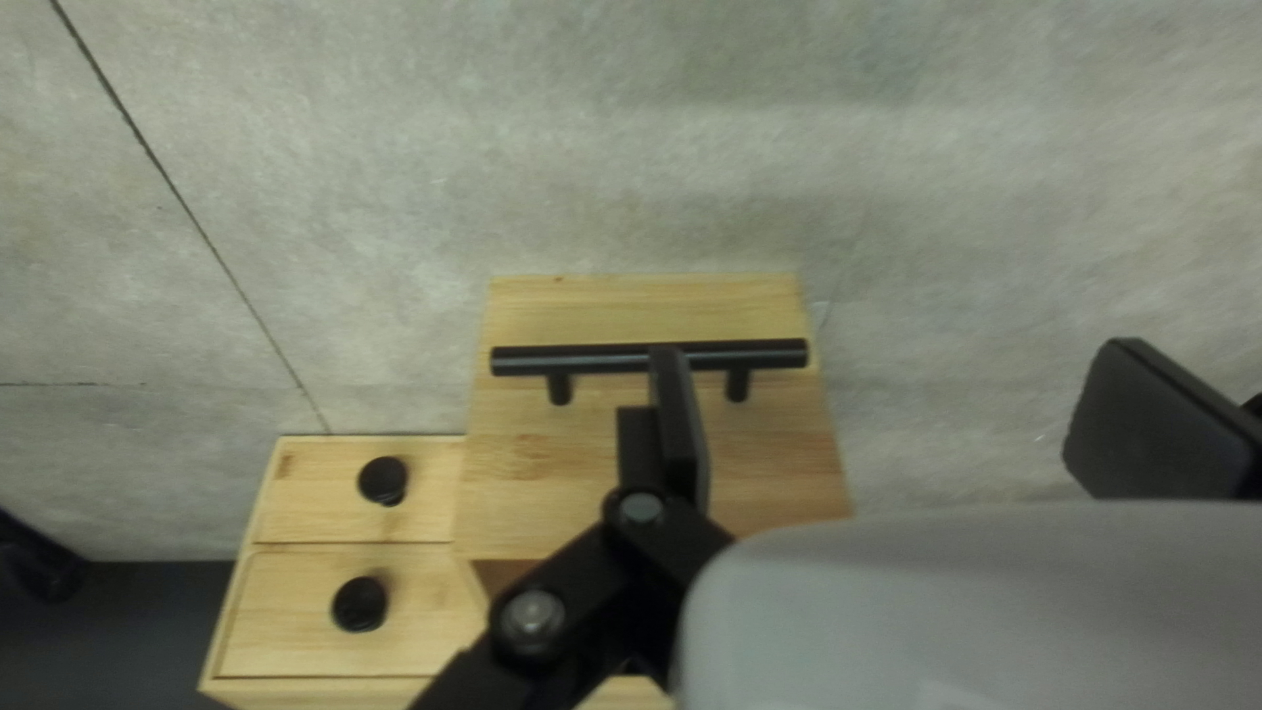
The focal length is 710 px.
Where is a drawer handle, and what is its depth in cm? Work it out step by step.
Position in the image: (361, 595)
Opposite edges: (359, 577), (359, 632)
Size in pixels = 632 − 577 = 55 px
True size ≈ 3.0 cm
Depth = focal length × true size ÷ size in pixels = 710 × 3.0 ÷ 55 = 38.7 cm
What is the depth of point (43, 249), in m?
0.35
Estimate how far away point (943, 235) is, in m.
0.34
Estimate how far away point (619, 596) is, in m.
0.10
